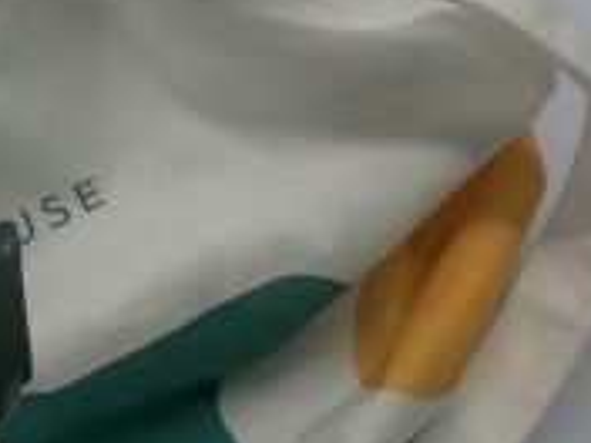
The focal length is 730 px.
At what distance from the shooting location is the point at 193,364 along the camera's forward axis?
19.4 cm

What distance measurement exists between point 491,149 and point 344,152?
3.8cm

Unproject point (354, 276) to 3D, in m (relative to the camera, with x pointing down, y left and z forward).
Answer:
(0.014, -0.015, 0.190)

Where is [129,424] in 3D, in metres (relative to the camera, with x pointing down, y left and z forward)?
(0.058, 0.048, 0.207)

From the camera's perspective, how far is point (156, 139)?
0.658ft

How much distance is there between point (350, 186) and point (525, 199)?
1.91 inches

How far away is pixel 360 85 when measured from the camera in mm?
188

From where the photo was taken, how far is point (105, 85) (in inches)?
7.75

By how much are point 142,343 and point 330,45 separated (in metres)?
0.090

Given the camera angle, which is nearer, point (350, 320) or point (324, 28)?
point (324, 28)

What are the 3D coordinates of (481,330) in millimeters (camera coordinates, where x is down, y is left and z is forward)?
(28, -47, 189)

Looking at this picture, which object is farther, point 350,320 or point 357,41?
point 350,320

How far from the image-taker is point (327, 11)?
18.7cm

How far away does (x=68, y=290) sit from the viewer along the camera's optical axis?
0.188 m

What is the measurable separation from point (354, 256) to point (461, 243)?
29 mm

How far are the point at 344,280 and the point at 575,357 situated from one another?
0.061 m

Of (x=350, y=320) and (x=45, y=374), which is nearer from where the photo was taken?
(x=45, y=374)

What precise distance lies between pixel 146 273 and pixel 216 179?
0.104 ft

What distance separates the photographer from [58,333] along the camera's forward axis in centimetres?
18.3

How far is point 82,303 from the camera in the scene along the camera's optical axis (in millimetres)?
185

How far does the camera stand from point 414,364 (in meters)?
0.179
